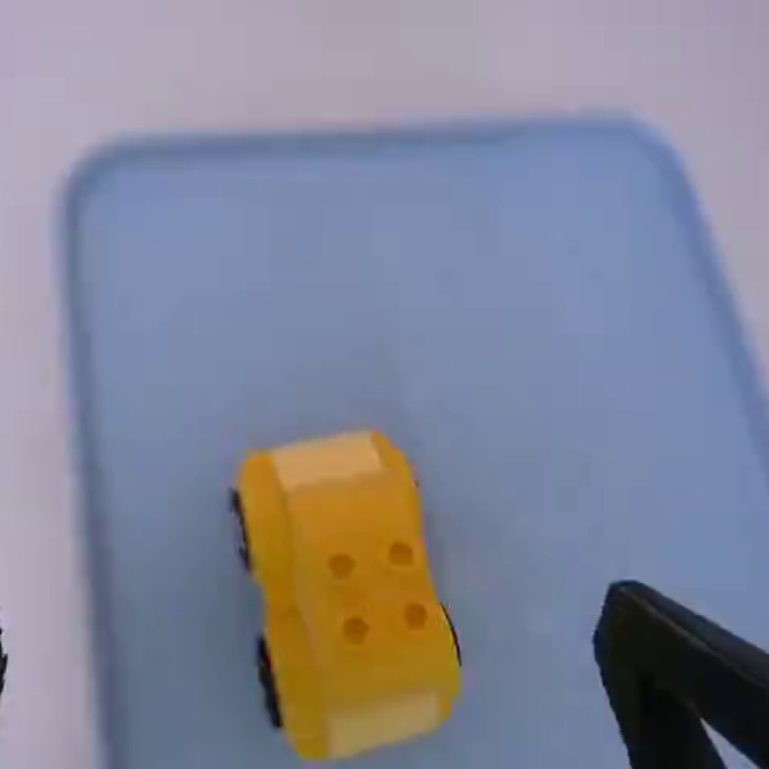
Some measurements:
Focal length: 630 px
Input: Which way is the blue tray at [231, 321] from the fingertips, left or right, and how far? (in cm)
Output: 2.7cm to the left
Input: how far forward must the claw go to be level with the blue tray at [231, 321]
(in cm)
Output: 15.5cm
